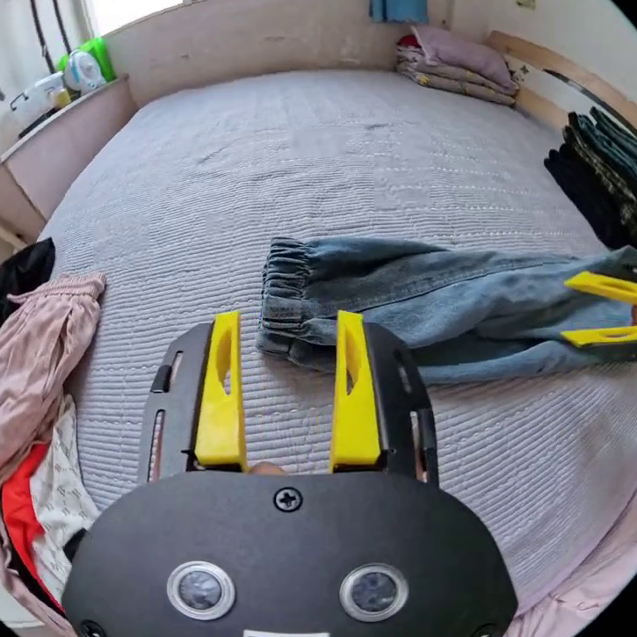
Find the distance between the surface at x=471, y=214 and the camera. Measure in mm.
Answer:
Close to 474 millimetres.
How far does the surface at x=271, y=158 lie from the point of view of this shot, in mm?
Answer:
Its depth is about 572 millimetres.
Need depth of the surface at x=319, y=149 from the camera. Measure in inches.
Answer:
The surface at x=319, y=149 sits about 23.3 inches away.
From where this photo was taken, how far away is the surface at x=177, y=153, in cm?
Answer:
Looks like 62.8 centimetres.
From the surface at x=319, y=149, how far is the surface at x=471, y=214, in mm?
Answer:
The distance is about 430 millimetres.
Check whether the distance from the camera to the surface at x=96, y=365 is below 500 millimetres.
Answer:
Yes.
